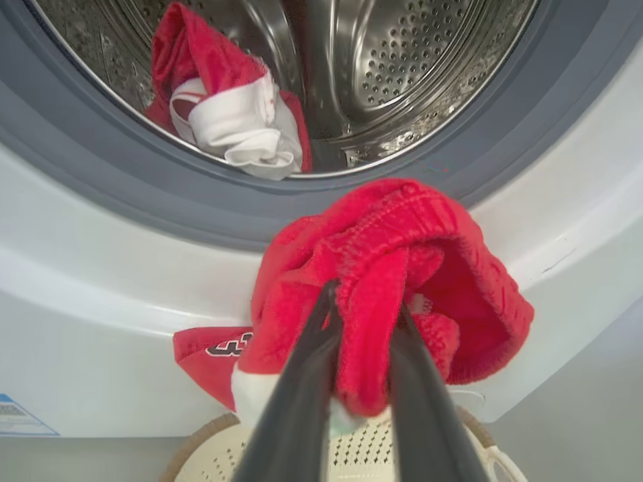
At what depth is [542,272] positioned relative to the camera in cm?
23.2

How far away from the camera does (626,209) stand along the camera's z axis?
7.61 inches

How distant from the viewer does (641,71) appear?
0.524 ft

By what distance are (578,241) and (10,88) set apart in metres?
0.370

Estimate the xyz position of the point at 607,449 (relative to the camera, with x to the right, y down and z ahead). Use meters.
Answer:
(0.440, 0.324, 0.426)

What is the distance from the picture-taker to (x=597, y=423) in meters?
0.446

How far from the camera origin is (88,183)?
0.764ft

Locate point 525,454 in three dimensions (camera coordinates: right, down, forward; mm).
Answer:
(290, 307, 414)

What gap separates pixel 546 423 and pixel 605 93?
497 millimetres

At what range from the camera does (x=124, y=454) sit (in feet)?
1.201

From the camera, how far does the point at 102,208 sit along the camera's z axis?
0.240 metres

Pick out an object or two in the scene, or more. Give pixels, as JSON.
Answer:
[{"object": "red garment", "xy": [392, 280]}, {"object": "basket", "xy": [366, 456]}]

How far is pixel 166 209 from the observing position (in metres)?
0.254

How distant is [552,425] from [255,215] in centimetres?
54.3
